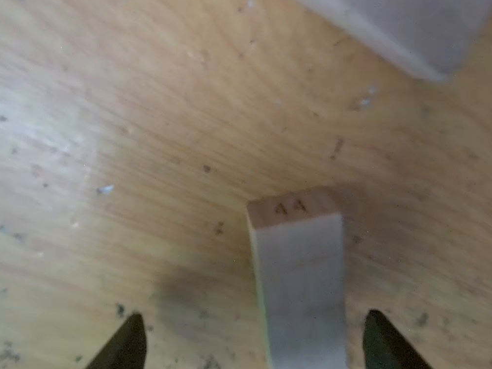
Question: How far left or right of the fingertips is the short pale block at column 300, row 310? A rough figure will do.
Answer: Right: 15 millimetres

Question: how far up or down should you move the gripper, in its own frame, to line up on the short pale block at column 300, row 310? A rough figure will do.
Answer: Up: 8 millimetres

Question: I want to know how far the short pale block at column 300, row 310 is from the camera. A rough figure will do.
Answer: 92 millimetres

